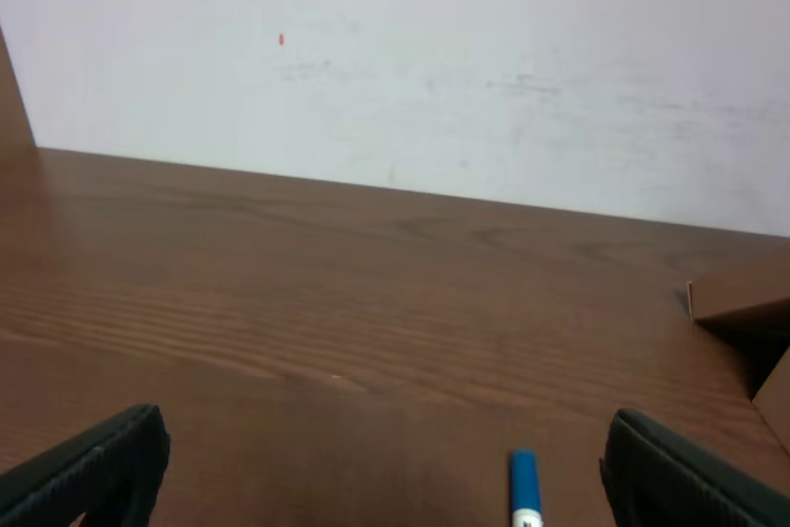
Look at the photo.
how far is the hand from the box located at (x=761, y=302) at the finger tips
374 mm
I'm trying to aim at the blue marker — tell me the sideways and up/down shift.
right: 79 mm and down: 152 mm
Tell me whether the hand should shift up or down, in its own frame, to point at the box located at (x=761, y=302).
down
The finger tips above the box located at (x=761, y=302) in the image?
no
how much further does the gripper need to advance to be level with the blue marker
104 mm
